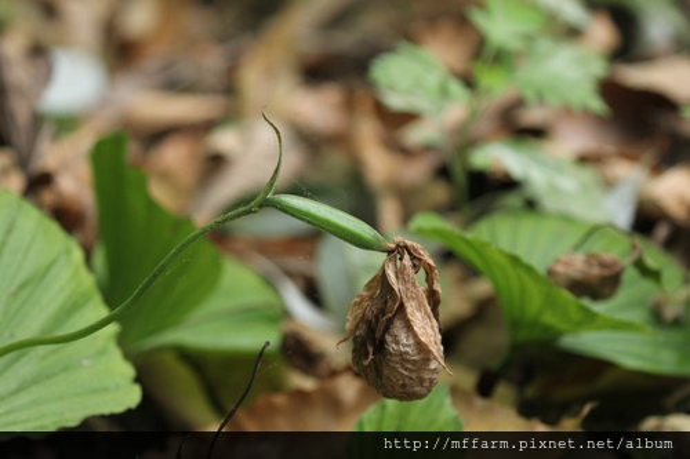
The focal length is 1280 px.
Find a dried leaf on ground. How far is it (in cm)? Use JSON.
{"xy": [309, 408], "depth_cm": 41.0}
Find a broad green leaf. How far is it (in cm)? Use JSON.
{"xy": [520, 288], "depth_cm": 38.9}
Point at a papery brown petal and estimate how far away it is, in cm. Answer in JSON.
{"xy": [420, 310], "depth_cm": 30.6}
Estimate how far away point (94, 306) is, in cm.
37.4
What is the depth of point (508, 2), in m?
0.547
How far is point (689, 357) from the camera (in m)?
0.413
